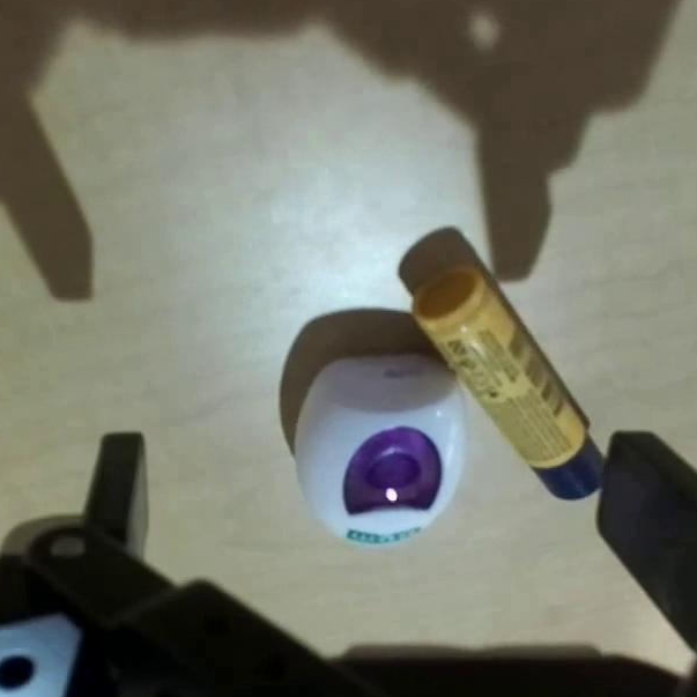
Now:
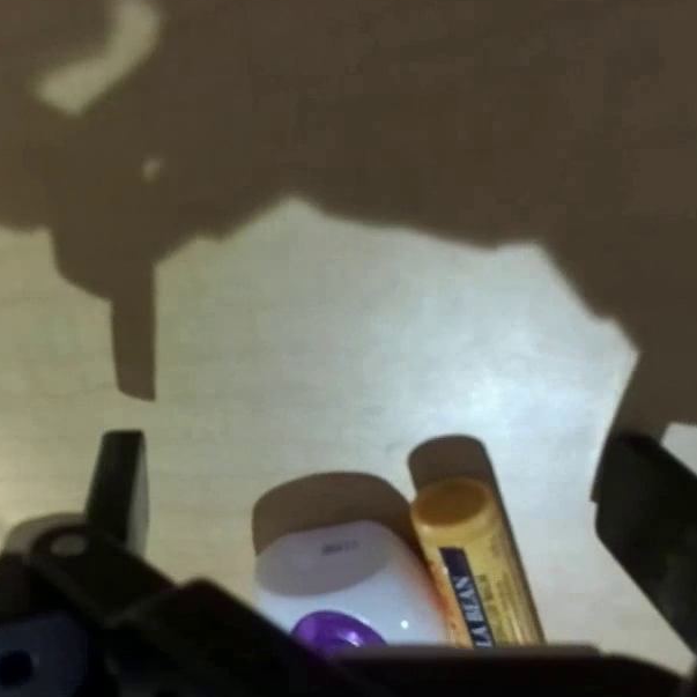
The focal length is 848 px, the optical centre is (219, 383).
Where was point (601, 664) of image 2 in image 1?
on the gripper
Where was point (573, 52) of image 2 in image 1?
out of view
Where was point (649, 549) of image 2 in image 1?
on the gripper
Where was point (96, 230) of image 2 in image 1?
[4, 184]
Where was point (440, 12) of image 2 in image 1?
out of view
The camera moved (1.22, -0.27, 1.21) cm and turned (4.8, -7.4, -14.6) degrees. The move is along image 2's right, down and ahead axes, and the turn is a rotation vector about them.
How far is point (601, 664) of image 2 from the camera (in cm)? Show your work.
Same point in image 1: it moves with the camera, so can't triangulate
Estimated depth ≈ 9.6 cm
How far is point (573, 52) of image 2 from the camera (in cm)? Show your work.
Same point in image 1: out of view, so can't triangulate
Estimated depth ≈ 12.6 cm
